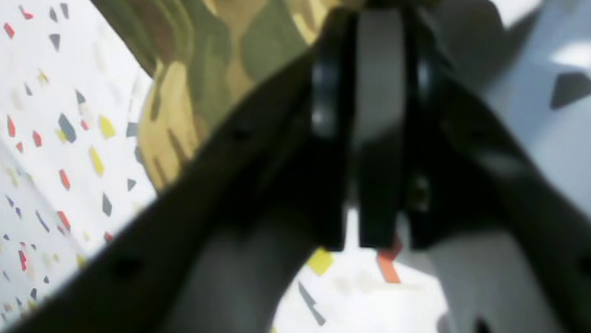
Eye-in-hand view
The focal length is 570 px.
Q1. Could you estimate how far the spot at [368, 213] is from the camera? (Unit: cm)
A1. Its depth is about 9.6 centimeters.

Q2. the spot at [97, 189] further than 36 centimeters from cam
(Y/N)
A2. N

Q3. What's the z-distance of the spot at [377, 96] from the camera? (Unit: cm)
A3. About 8.9 centimeters.

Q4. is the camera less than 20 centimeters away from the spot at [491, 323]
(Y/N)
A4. Y

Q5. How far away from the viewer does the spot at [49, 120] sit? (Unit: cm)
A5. It's 28.0 centimeters away.

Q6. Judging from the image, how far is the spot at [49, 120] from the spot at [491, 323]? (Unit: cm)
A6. Looks like 25.1 centimeters.

